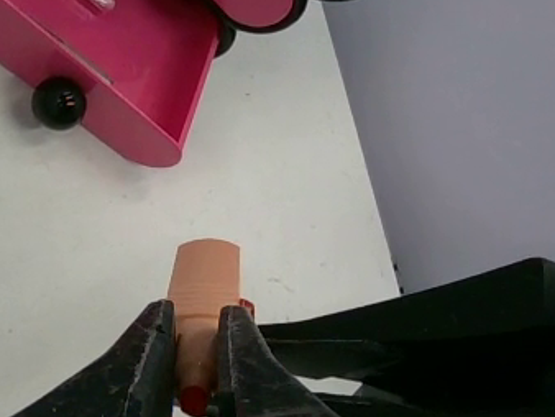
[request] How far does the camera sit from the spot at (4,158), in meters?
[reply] 0.352 m.
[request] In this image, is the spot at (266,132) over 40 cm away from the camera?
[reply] Yes.
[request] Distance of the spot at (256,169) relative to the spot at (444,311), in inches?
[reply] 14.8 in.
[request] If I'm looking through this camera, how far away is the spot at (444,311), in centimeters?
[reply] 19.2 cm.
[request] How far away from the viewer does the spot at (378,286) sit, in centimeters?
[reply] 71.6 cm.
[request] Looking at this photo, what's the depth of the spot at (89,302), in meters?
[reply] 0.383 m.
